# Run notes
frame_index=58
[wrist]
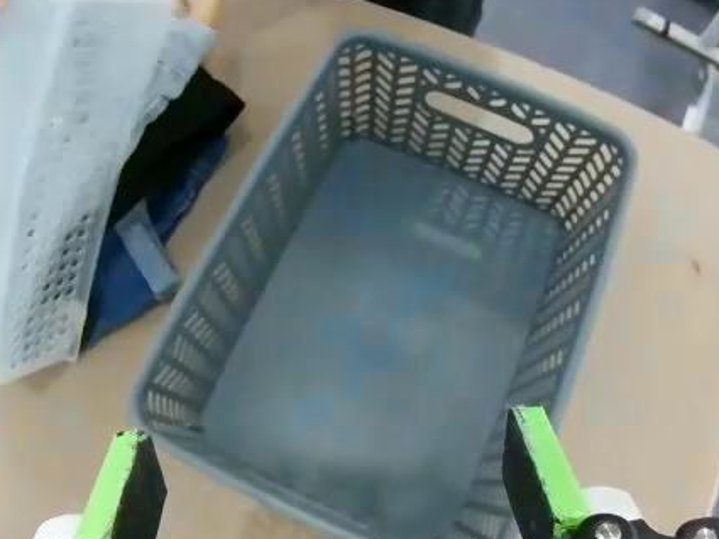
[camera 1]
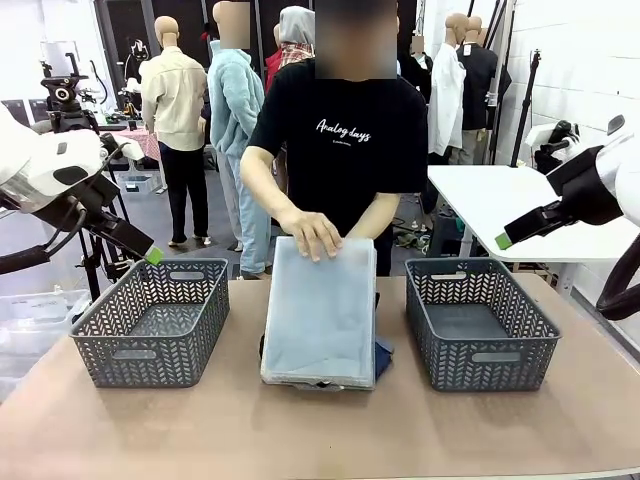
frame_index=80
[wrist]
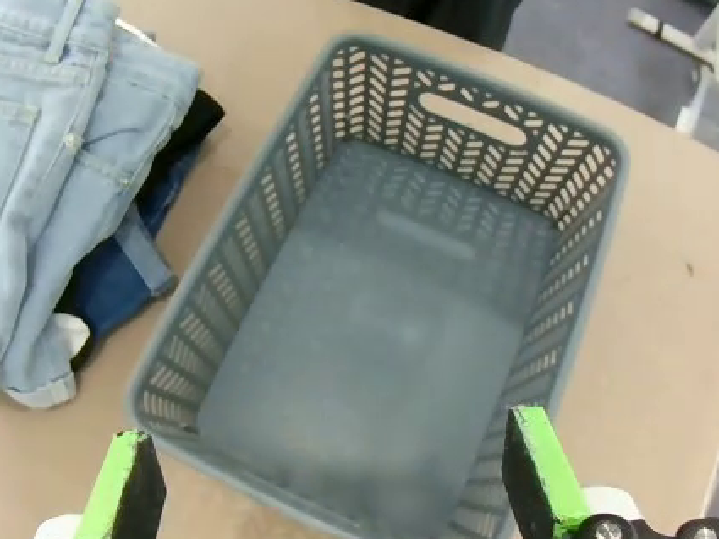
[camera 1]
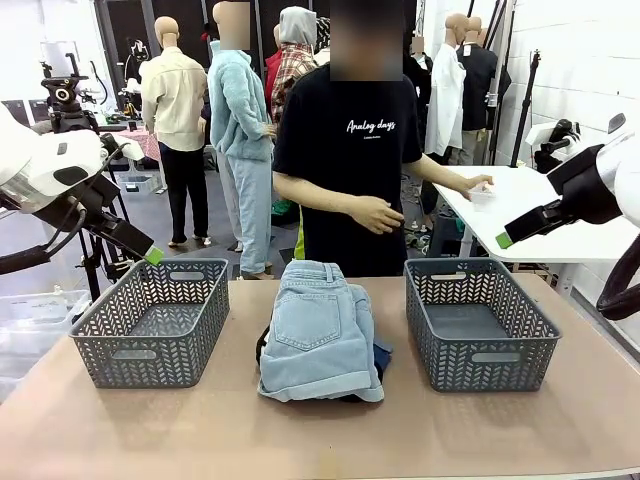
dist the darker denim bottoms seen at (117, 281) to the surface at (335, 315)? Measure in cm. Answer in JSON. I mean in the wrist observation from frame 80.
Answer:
{"result_cm": 16.8}
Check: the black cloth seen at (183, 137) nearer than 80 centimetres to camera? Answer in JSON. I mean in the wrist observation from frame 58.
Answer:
{"result": true}
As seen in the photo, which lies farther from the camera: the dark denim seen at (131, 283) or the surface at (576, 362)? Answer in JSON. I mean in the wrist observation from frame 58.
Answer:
{"result": "dark denim seen at (131, 283)"}
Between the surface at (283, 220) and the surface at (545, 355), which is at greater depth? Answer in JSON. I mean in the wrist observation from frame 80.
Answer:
{"result": "surface at (283, 220)"}
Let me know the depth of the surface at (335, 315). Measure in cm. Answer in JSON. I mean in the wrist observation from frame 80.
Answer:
{"result_cm": 46.2}
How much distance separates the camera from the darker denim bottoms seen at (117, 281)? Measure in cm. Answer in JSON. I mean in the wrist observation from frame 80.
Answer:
{"result_cm": 43.9}
